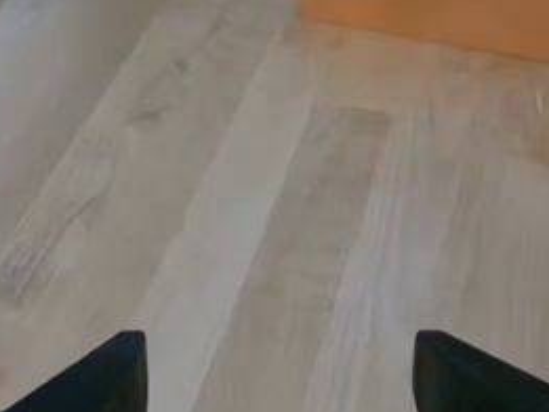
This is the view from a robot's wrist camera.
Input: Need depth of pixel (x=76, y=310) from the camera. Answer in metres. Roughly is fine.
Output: I'd estimate 0.34 m.
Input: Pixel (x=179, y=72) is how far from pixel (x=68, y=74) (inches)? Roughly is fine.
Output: Around 3 in, point to point.
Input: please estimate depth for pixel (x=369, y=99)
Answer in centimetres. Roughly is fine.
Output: Roughly 43 cm.
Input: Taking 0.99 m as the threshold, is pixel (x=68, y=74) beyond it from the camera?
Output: no
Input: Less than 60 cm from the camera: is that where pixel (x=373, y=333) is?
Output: yes
